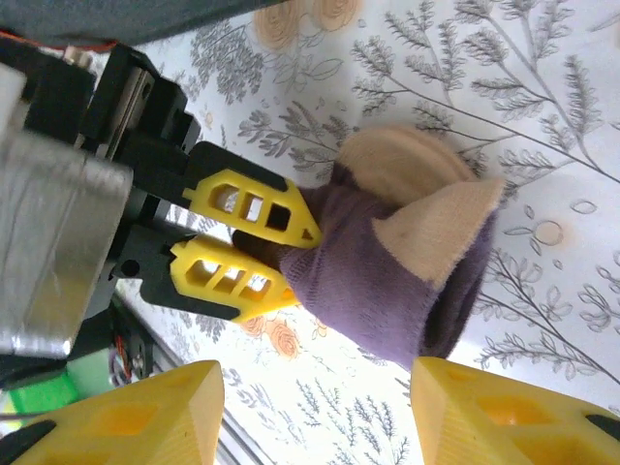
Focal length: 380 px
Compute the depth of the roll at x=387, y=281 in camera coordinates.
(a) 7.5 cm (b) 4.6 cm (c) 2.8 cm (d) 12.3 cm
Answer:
(d) 12.3 cm
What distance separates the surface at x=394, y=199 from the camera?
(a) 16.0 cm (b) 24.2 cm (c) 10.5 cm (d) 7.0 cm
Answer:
(a) 16.0 cm
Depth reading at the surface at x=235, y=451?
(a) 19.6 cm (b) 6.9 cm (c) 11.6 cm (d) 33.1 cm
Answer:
(d) 33.1 cm
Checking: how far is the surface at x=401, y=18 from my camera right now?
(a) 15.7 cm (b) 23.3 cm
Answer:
(a) 15.7 cm
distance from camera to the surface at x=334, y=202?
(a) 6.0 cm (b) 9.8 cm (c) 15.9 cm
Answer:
(c) 15.9 cm
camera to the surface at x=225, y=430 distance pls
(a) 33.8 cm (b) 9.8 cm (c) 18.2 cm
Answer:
(a) 33.8 cm
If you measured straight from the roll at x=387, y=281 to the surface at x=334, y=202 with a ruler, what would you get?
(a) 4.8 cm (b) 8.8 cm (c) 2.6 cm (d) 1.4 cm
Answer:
(a) 4.8 cm
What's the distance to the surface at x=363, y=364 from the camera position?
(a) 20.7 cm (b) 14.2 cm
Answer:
(a) 20.7 cm
